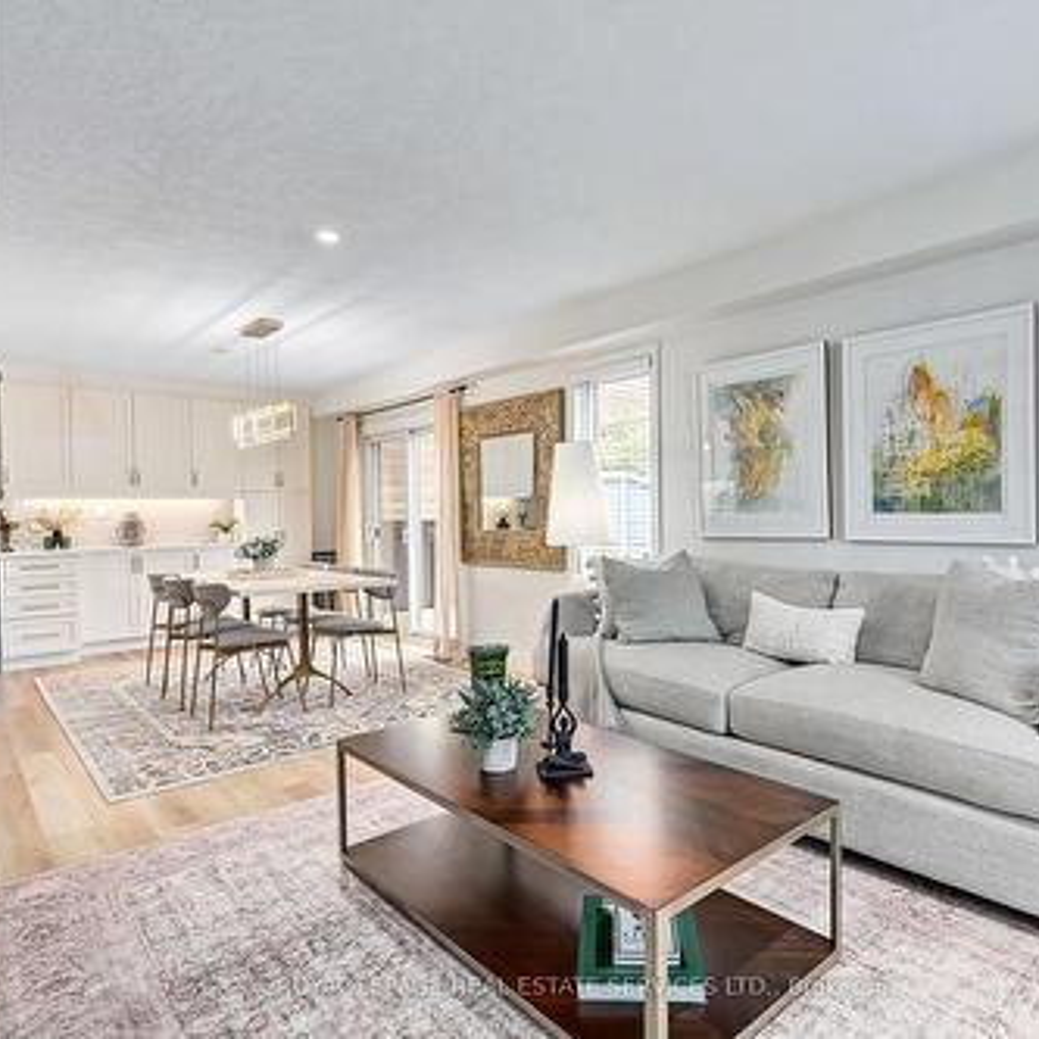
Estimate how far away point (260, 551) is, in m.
5.52
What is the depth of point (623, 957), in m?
1.74
